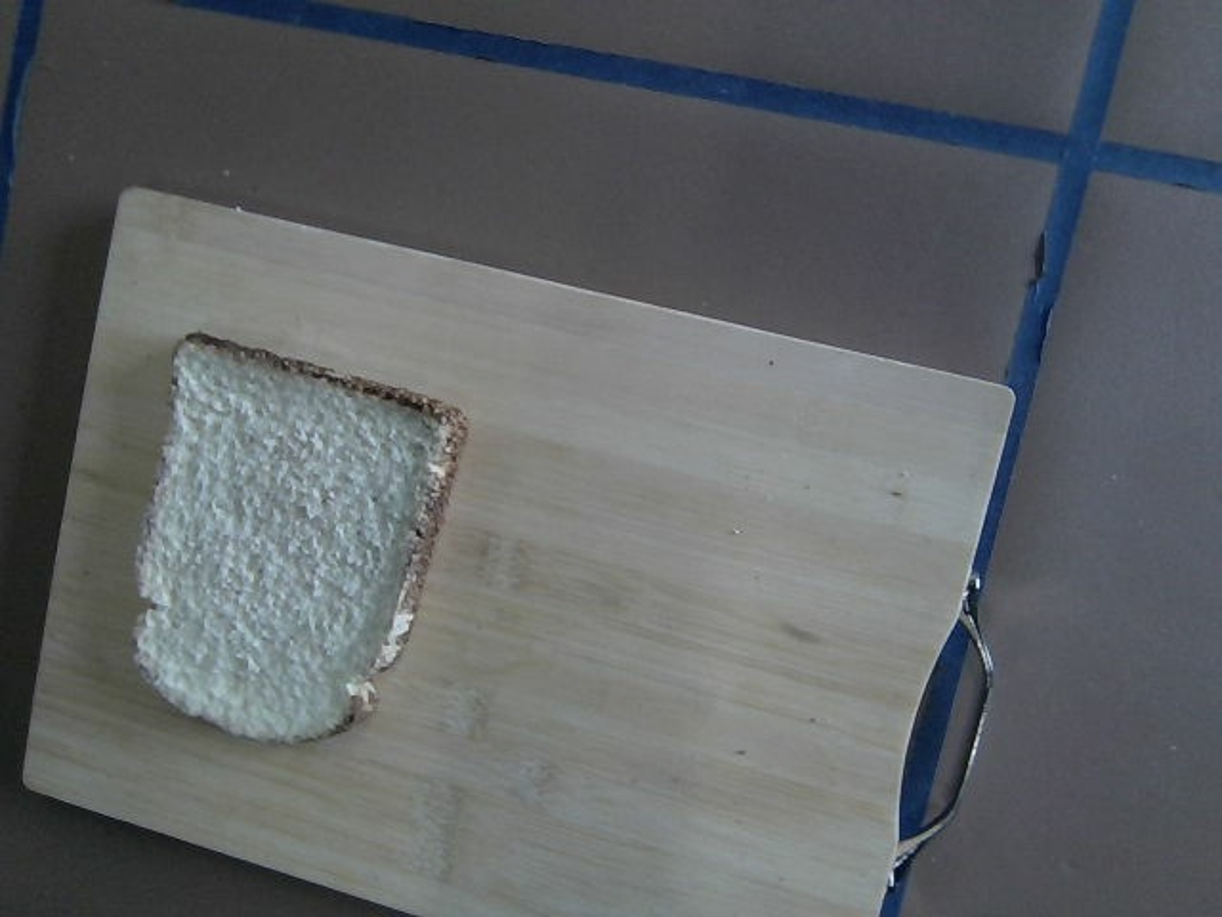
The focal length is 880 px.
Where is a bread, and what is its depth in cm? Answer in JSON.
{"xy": [302, 482], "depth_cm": 33.0}
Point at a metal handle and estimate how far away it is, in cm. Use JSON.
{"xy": [969, 610], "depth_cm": 31.7}
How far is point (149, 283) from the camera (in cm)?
34.4
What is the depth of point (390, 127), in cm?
33.8
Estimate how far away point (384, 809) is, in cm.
34.0
